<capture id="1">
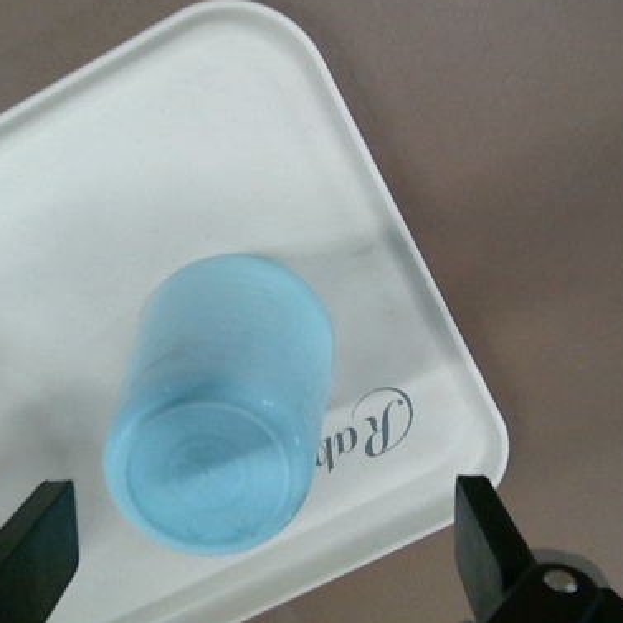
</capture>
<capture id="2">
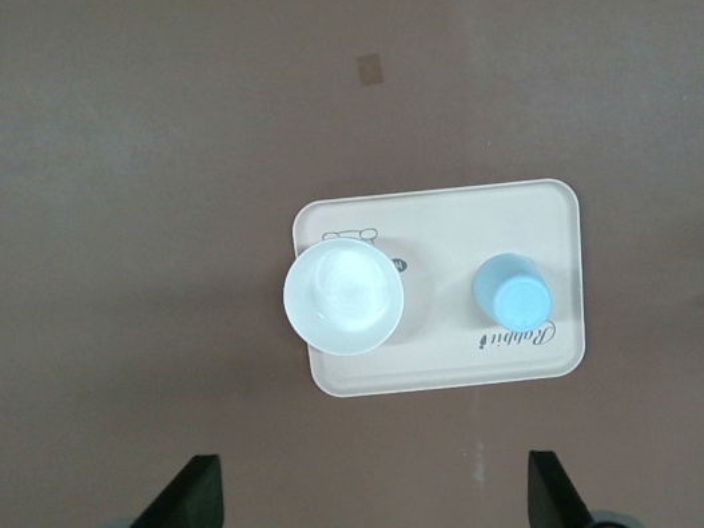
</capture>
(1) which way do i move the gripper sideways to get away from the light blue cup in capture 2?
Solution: left
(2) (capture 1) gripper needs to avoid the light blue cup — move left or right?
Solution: right
